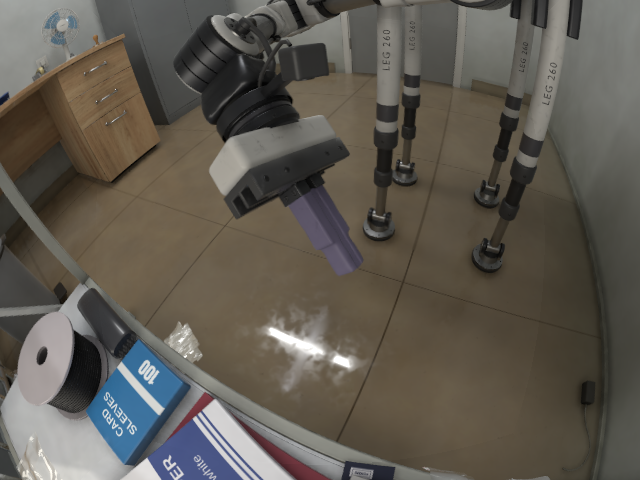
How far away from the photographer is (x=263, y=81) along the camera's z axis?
200 mm

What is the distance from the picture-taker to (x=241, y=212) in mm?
207

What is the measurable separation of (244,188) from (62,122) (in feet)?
5.755

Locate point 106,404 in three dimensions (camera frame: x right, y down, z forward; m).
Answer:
(-0.347, 0.267, 0.319)

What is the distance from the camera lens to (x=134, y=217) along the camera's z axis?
104.0cm

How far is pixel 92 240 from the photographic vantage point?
98.2cm

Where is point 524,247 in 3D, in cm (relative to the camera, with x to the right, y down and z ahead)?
(63.9, 2.3, 73.6)

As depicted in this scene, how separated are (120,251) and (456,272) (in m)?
1.153

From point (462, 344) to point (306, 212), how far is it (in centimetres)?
56.3

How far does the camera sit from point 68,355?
30.4cm

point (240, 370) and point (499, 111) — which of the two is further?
point (499, 111)

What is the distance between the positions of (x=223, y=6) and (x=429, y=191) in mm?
2174

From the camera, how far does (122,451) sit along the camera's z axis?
0.269 metres

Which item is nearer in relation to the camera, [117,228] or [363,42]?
[117,228]

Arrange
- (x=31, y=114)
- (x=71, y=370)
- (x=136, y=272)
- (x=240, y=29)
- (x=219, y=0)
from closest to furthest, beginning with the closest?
(x=240, y=29)
(x=71, y=370)
(x=136, y=272)
(x=31, y=114)
(x=219, y=0)

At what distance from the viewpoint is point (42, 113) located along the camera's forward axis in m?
1.016

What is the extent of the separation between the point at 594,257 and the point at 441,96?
4.422 feet

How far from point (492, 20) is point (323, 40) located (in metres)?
1.264

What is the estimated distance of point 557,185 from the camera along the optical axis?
91.4 centimetres

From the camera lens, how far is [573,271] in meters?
0.647

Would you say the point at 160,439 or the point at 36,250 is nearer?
the point at 160,439

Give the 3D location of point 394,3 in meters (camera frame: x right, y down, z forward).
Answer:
(0.111, -0.352, 0.313)

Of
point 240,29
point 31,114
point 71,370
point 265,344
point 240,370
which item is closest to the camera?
point 240,29
